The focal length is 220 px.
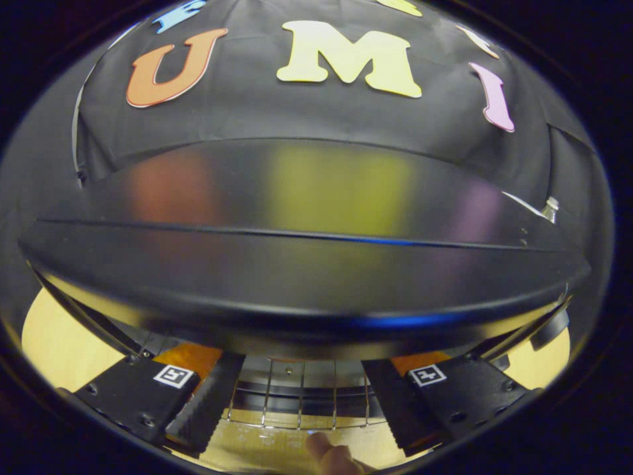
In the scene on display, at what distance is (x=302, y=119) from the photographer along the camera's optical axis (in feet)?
1.315

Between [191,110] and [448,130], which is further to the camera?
[448,130]

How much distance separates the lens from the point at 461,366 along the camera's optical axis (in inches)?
2.38

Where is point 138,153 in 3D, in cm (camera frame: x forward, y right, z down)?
(37.9, -45.9, -26.5)

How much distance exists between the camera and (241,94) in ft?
1.176

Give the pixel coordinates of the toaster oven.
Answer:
(303, 264)

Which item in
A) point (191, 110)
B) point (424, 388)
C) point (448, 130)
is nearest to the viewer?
point (424, 388)

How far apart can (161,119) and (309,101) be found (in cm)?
36.8

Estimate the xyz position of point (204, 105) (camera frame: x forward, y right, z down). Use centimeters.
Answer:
(35.6, -24.8, -35.6)

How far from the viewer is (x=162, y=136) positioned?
1.222 feet

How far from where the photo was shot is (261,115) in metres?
0.387

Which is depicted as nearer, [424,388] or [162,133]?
[424,388]

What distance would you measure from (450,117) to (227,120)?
552 mm

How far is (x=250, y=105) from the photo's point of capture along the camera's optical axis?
0.375 meters

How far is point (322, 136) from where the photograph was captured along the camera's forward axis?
421 millimetres

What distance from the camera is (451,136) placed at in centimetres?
42.0

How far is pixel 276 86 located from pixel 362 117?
0.687ft

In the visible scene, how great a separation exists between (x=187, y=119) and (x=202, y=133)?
0.219ft
